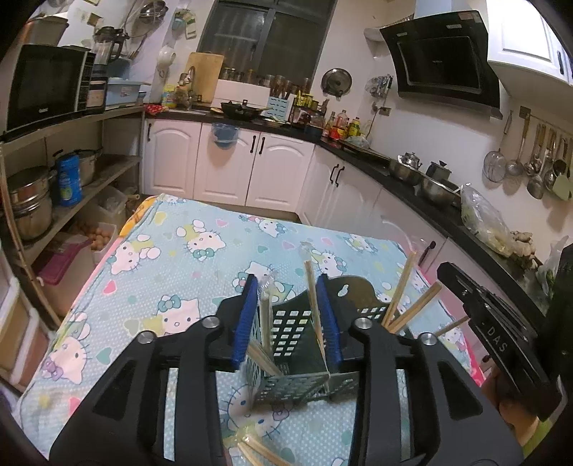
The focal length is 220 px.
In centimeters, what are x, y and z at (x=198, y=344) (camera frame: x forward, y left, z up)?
(6.4, 3.0, -4.0)

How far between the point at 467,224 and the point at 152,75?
6.710 ft

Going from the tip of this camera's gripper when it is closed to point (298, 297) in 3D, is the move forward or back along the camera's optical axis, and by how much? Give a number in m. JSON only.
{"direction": "forward", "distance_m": 0.073}

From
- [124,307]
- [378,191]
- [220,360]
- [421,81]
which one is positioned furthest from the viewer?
[421,81]

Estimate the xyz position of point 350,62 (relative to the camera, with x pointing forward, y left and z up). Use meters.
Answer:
(1.640, -0.623, 1.619)

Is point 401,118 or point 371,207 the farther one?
point 401,118

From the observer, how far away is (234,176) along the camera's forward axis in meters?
1.524

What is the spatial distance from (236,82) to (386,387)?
210.4cm

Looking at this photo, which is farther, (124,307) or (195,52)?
(195,52)

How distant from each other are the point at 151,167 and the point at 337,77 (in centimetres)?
177.7

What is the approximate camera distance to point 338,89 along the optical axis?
176.0cm

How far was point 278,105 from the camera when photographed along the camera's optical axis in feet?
5.826

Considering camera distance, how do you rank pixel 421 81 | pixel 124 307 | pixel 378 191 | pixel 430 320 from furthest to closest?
pixel 421 81 → pixel 378 191 → pixel 430 320 → pixel 124 307

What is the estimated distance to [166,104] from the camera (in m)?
1.458

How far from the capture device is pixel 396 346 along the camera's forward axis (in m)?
0.065

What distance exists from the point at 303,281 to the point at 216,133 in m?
1.228

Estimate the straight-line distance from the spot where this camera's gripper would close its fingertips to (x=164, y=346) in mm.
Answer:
80

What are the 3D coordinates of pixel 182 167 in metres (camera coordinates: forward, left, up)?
(1.391, 0.726, 0.432)

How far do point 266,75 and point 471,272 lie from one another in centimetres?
209.9

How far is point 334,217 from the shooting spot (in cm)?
122.9

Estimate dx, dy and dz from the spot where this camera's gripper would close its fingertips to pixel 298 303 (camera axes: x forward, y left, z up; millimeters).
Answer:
(78, -12, -38)

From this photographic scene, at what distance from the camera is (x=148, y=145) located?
123.2 centimetres

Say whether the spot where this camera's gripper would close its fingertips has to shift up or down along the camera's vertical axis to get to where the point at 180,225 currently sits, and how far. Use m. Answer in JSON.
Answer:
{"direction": "up", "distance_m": 0.042}

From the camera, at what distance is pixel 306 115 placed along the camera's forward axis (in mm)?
1782

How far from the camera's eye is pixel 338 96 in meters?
1.812

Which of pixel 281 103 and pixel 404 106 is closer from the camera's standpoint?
pixel 404 106

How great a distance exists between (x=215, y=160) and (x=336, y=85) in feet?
4.392
